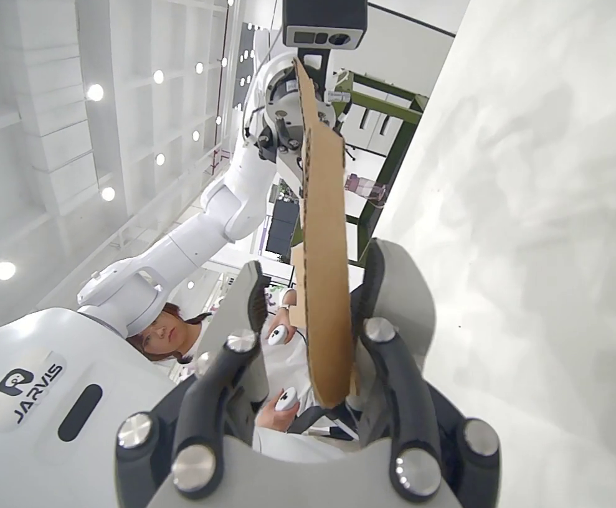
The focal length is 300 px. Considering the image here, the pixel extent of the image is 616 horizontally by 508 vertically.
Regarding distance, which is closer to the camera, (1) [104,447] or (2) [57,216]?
(1) [104,447]

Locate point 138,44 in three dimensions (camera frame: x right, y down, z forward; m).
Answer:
(-2.396, -2.966, 4.109)

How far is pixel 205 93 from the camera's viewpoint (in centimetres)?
584.9

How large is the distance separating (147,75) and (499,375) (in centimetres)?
570.7

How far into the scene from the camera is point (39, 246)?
3861 millimetres

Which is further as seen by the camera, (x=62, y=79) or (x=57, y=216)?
(x=57, y=216)

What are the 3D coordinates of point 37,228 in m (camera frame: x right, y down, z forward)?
(-3.481, -0.335, 3.773)

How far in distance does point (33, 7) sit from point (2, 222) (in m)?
2.389

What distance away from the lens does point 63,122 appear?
371.5cm

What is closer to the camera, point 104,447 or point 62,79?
point 104,447

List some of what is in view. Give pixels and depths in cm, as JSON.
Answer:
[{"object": "sheet", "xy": [314, 309], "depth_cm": 10.4}]

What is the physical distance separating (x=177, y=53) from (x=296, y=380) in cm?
576.5

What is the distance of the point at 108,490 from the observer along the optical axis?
33.5cm

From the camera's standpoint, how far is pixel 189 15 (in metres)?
4.690

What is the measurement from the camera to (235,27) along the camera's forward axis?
546.2cm

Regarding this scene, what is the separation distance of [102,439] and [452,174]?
1.850ft

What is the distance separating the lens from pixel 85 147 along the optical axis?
4119 millimetres

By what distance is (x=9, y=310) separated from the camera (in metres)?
3.646
